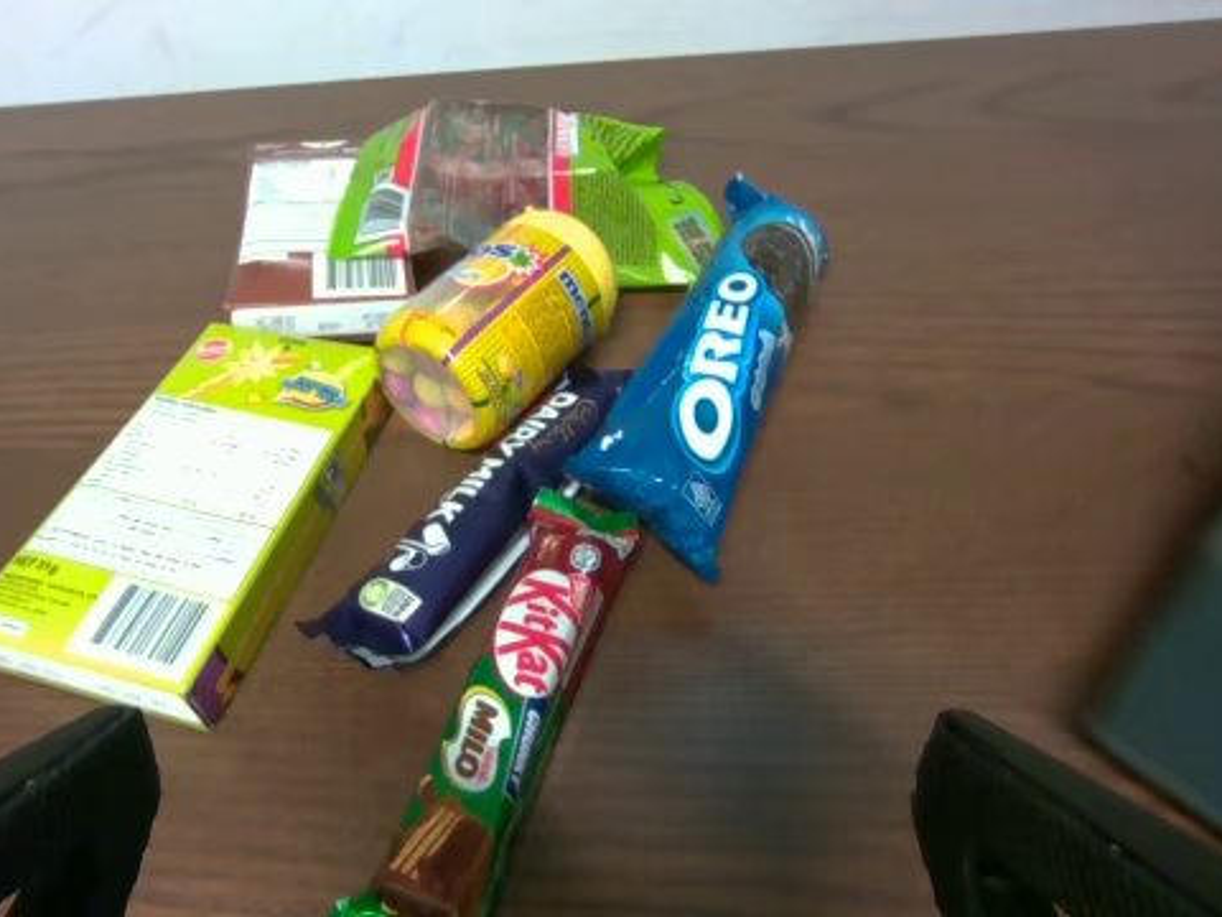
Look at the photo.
Which way, closer to the camera or farther from it, must the yellow-green snack box at (128, 607) be carried to arrive at the green packet at (474, 161)?
farther

Horizontally in the photo, is the path from the yellow-green snack box at (128, 607) to the green packet at (474, 161) to the right or to the left?
right

Is the yellow-green snack box at (128, 607) narrow enough to fit between fingers with a 61 mm opening?
no

To place the yellow-green snack box at (128, 607) at the green packet at (474, 161), would a person move it down or up in the picture?
up

